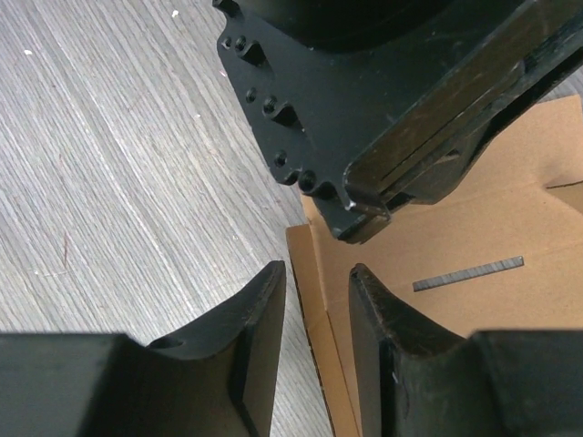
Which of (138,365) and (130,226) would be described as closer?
(138,365)

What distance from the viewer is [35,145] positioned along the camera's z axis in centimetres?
19.6

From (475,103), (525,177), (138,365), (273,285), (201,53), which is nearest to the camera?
(138,365)

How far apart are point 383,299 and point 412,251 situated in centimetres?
7.2

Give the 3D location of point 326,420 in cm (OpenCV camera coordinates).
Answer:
(1.6, 9.1, 17.6)

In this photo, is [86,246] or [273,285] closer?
[273,285]

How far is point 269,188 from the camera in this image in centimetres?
18.1

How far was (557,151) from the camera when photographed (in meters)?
0.16

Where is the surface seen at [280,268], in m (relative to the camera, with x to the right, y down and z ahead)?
(-0.004, 0.017, 0.139)

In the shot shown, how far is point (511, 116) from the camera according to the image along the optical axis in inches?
4.12

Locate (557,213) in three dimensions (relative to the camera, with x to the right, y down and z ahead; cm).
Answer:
(11.6, -0.2, 16.1)

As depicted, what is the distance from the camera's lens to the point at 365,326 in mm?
90

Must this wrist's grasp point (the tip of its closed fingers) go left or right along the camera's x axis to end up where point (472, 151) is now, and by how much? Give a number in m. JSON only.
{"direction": "right", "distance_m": 0.050}

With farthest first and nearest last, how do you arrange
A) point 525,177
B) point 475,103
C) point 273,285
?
1. point 525,177
2. point 273,285
3. point 475,103

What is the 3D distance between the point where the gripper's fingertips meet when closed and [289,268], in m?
0.03

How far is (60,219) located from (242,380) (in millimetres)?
163

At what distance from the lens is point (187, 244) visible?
18.5 centimetres

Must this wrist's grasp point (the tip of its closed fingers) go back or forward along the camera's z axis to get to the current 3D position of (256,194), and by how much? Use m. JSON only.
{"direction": "forward", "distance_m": 0.032}

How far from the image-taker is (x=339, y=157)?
0.07 meters

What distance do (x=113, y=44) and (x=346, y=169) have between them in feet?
0.56

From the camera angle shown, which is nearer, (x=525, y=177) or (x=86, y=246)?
(x=525, y=177)

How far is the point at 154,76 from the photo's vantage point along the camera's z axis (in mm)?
188

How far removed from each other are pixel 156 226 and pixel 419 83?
0.15m

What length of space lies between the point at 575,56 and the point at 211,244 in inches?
5.89

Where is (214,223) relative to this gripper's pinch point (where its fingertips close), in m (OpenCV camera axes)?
(-0.044, -0.018, 0.035)

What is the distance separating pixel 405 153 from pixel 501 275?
0.12 meters

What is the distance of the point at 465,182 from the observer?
166 millimetres
